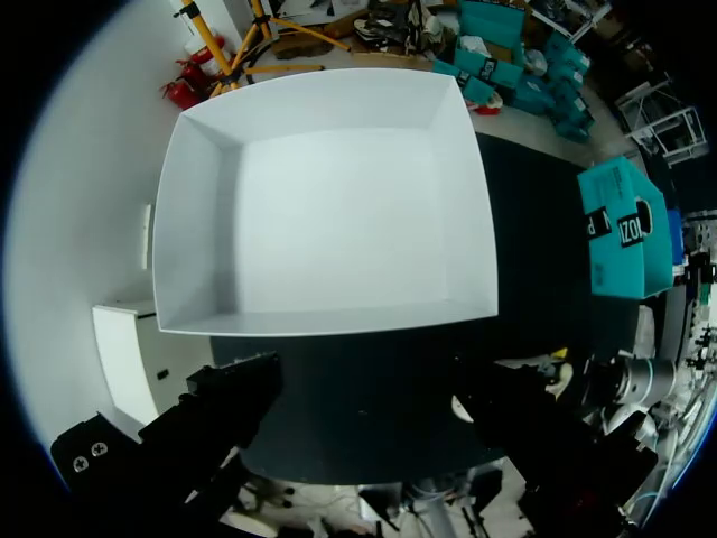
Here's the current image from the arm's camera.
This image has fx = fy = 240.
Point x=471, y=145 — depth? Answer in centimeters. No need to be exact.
22
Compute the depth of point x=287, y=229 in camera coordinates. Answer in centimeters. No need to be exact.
34
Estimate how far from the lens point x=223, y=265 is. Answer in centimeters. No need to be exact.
34
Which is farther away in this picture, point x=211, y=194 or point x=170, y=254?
point x=211, y=194
